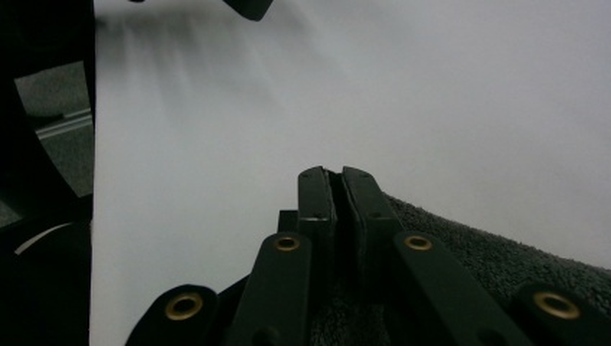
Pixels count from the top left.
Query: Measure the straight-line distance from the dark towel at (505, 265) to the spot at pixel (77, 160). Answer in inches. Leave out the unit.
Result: 49.9
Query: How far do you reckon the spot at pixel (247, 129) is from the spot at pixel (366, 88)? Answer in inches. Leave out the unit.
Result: 3.4
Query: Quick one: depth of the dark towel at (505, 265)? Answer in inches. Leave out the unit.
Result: 3.8
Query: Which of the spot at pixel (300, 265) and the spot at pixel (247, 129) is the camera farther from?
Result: spot at pixel (247, 129)
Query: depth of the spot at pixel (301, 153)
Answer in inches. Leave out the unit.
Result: 7.3
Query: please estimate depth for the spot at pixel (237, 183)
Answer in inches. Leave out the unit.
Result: 6.9
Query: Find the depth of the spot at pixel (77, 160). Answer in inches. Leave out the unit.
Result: 41.4
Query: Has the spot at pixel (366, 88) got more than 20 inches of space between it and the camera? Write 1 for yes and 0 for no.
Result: 0
